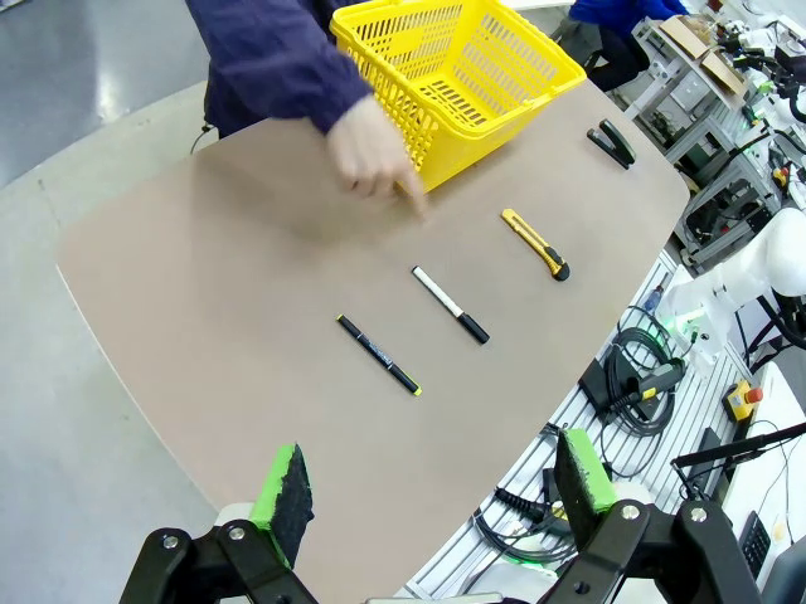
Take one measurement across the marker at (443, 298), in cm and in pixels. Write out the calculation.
Real size ≈ 13.7 cm
Opposite edges: (413, 268), (486, 341)
Apparent size = √((486 - 413)² + (341 - 268)²) = 103 px
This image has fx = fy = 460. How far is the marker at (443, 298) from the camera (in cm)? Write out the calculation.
Depth = focal length × real size / apparent size = 460 × 13.7 / 103 = 61.2 cm
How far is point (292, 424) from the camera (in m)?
0.481
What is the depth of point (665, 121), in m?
2.453
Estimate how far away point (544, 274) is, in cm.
68.3
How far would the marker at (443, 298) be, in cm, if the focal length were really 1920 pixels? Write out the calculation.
Depth = focal length × real size / apparent size = 1920 × 13.7 / 103 = 255.4 cm
